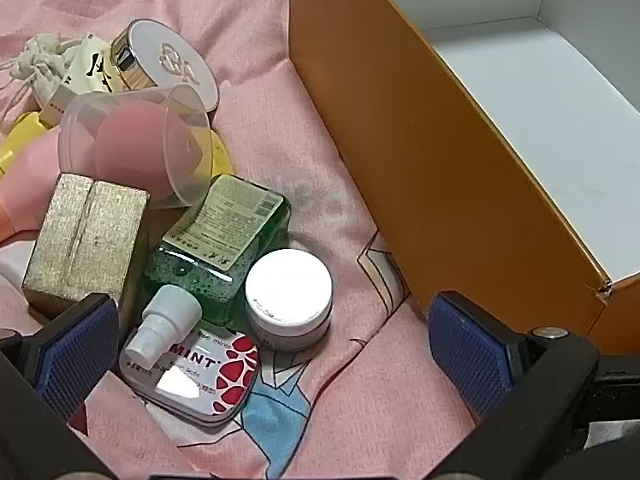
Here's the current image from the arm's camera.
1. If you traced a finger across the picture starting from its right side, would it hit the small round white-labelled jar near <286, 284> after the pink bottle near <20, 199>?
No
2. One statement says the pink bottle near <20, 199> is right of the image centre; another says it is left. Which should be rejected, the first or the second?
The first
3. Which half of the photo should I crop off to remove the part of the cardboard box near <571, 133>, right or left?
Right
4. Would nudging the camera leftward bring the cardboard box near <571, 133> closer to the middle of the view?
No
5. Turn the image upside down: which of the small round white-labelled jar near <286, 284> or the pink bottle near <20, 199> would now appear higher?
The small round white-labelled jar
